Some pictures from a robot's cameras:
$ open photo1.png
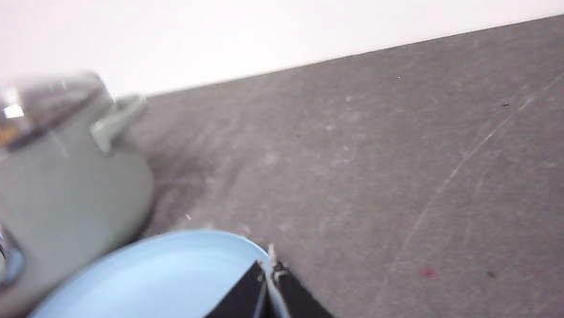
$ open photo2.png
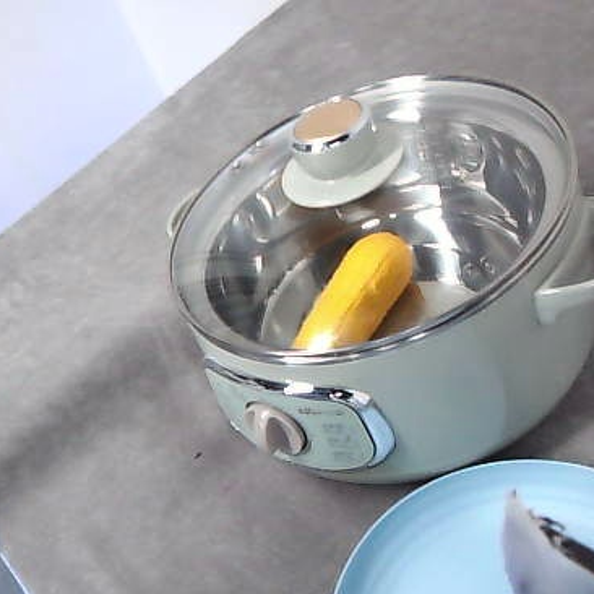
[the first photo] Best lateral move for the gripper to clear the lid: right.
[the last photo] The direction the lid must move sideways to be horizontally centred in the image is left.
